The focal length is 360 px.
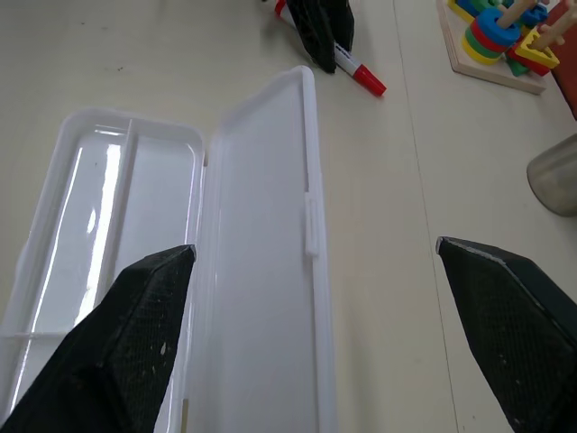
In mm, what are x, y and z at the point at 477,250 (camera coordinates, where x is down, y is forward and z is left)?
(8, 83, -45)

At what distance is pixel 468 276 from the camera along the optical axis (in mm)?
86

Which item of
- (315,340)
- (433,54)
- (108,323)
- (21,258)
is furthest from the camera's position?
(433,54)

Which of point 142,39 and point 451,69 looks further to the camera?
point 451,69

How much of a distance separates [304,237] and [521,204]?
1.195ft

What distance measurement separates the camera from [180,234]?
0.797ft

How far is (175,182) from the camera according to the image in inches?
10.08

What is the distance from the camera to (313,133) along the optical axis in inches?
6.27

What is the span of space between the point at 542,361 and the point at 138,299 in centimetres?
7.3

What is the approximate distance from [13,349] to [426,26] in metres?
0.54

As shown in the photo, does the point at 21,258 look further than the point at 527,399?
Yes

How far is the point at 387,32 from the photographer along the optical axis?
426mm

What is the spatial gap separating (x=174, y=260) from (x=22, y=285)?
172 millimetres

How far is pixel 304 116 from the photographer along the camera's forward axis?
17.0 centimetres

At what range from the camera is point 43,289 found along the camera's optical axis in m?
0.20

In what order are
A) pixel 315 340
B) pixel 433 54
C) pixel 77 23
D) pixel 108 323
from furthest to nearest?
pixel 433 54 → pixel 77 23 → pixel 315 340 → pixel 108 323

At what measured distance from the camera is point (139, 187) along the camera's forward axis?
24.7 centimetres

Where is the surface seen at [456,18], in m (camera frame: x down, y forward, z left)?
(-0.270, 0.475, -0.234)

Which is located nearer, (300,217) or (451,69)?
(300,217)

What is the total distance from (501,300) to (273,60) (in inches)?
12.84

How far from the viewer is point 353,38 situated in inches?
15.74

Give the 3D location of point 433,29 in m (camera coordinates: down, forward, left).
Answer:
(-0.249, 0.464, -0.197)

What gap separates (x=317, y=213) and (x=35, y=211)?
0.19 m
